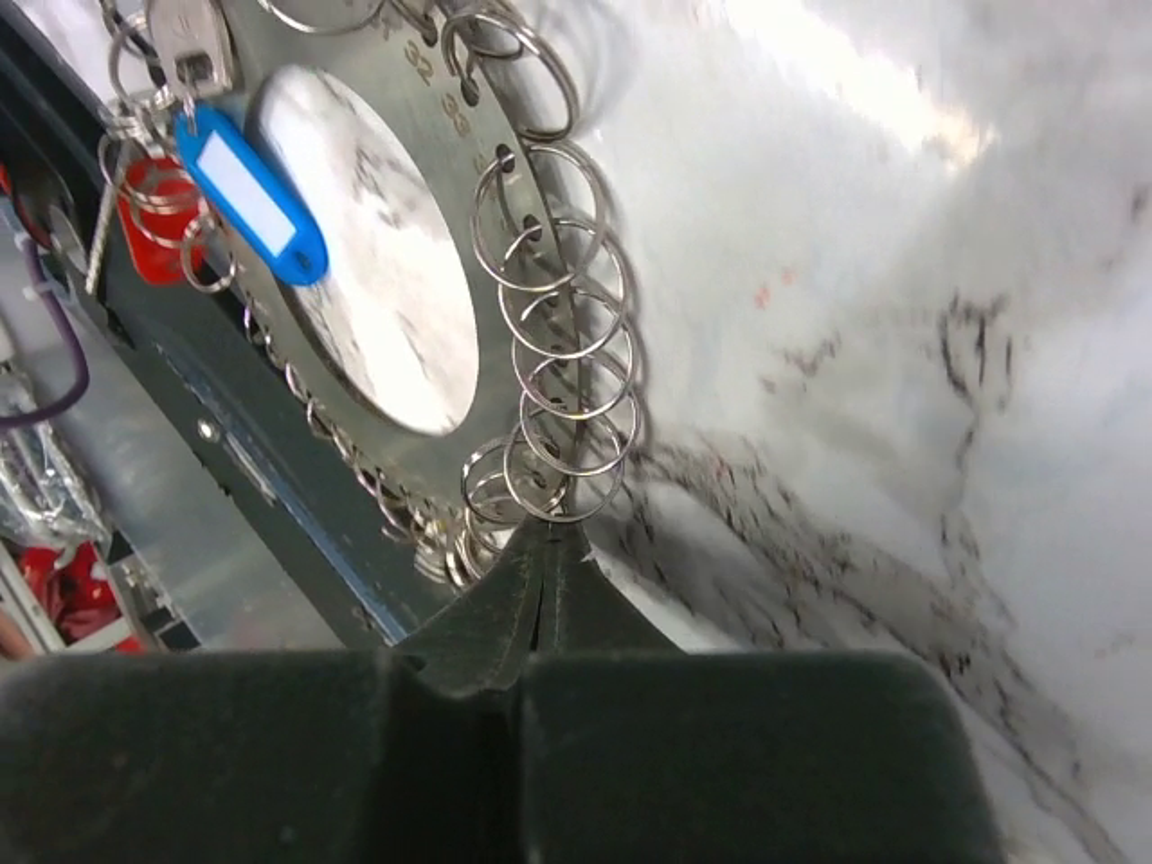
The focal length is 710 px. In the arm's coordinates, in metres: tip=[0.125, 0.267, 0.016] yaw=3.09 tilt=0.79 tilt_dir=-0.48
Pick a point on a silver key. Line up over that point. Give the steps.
Silver key: at (189, 27)
Spot straight below the gripper: (571, 515)
Error right in the picture ≈ -0.107 m
Error up in the picture ≈ 0.091 m
Picture right, in the arm's axes = (cos(yaw), sin(yaw)) = (cos(3.09), sin(3.09)) = (-0.999, 0.052)
Picture up, in the arm's axes = (-sin(yaw), cos(yaw)) = (-0.052, -0.999)
Move = error right * picture right + error up * picture up = -0.107 * (-0.999, 0.052) + 0.091 * (-0.052, -0.999) = (0.102, -0.096) m
Goal = tip + move = (0.125, 0.267) + (0.102, -0.096) = (0.227, 0.171) m
Length of the move = sqrt(0.102^2 + (-0.096)^2) = 0.140 m
Lined up before the move (within 0.02 m)? 0.140 >= 0.02, so no
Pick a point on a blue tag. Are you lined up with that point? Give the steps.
Blue tag: at (234, 179)
Spot straight below the gripper: (571, 515)
Error right in the picture ≈ -0.103 m
Error up in the picture ≈ 0.058 m
Picture right, in the arm's axes = (cos(yaw), sin(yaw)) = (cos(3.09), sin(3.09)) = (-0.999, 0.052)
Picture up, in the arm's axes = (-sin(yaw), cos(yaw)) = (-0.052, -0.999)
Move = error right * picture right + error up * picture up = -0.103 * (-0.999, 0.052) + 0.058 * (-0.052, -0.999) = (0.100, -0.063) m
Goal = tip + move = (0.125, 0.267) + (0.100, -0.063) = (0.225, 0.204) m
Length of the move = sqrt(0.100^2 + (-0.063)^2) = 0.118 m
Lined up (within 0.02 m)? 0.118 >= 0.02, so no
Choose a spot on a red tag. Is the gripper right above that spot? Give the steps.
Red tag: at (157, 179)
Spot straight below the gripper: (571, 515)
Error right in the picture ≈ -0.149 m
Error up in the picture ≈ 0.052 m
Picture right, in the arm's axes = (cos(yaw), sin(yaw)) = (cos(3.09), sin(3.09)) = (-0.999, 0.052)
Picture up, in the arm's axes = (-sin(yaw), cos(yaw)) = (-0.052, -0.999)
Move = error right * picture right + error up * picture up = -0.149 * (-0.999, 0.052) + 0.052 * (-0.052, -0.999) = (0.146, -0.060) m
Goal = tip + move = (0.125, 0.267) + (0.146, -0.060) = (0.271, 0.207) m
Length of the move = sqrt(0.146^2 + (-0.060)^2) = 0.158 m
Lined up (within 0.02 m)? 0.158 >= 0.02, so no
